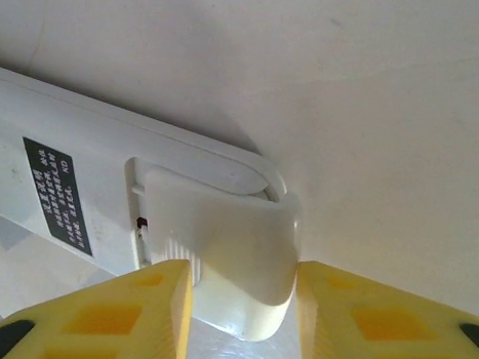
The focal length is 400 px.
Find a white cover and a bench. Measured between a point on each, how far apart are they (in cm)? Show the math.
White cover: at (220, 232), depth ~ 8.4 cm
Bench: at (405, 43), depth ~ 6.5 cm
Gap across the image ~ 4.7 cm
Depth gap = 8.4 - 6.5 = 1.9 cm
Straight-line distance = sqrt(gap across the image**2 + depth gap**2) = sqrt(4.7**2 + 1.9**2) = 5.1 cm
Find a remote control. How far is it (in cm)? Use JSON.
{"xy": [36, 135], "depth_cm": 9.8}
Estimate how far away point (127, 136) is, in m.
0.09
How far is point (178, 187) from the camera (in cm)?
8.4
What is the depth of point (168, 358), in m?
0.07
